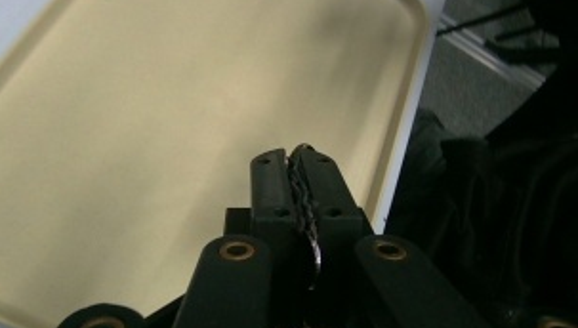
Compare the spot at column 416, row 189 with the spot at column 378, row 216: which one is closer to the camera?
the spot at column 378, row 216
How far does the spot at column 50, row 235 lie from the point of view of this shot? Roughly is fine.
23 centimeters
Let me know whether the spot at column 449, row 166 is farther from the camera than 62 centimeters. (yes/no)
no
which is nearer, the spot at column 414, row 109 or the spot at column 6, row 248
the spot at column 6, row 248
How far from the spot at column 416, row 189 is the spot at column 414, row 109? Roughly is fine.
7 centimeters
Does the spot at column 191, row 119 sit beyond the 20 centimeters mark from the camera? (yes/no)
yes
